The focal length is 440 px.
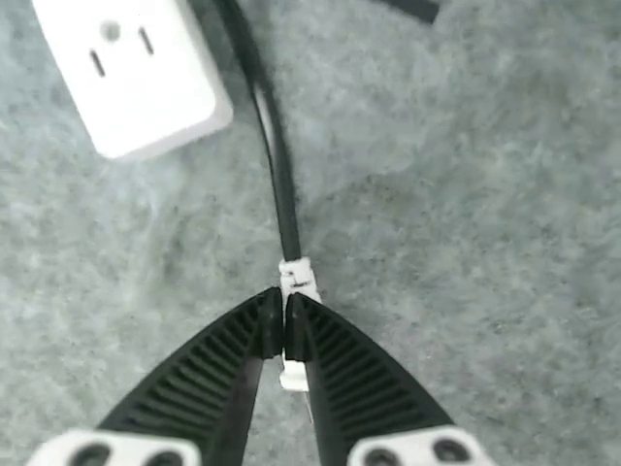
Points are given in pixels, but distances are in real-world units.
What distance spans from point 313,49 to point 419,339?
0.092 meters

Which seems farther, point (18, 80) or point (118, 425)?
point (18, 80)

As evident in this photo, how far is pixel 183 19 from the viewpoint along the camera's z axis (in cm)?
9.6

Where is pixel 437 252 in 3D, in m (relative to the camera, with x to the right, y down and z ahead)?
(0.035, 0.006, 0.131)

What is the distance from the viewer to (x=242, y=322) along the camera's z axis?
0.368 feet

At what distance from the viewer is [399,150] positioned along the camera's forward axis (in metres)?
0.123

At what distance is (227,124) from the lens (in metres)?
0.112

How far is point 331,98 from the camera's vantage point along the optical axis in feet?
0.391

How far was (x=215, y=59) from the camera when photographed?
0.382 ft

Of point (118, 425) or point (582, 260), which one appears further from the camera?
point (582, 260)

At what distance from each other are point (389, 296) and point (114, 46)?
0.320 feet

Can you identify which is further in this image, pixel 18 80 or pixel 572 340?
pixel 572 340

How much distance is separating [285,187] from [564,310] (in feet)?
0.309

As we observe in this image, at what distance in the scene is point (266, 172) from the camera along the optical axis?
124 millimetres

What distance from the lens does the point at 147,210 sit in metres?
0.126

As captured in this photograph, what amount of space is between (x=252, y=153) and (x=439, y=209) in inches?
2.20

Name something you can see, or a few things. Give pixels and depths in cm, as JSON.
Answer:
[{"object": "white socket block", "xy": [137, 69], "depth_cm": 9.6}]

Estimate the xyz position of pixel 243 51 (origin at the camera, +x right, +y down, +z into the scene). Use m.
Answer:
(-0.020, -0.047, 0.115)
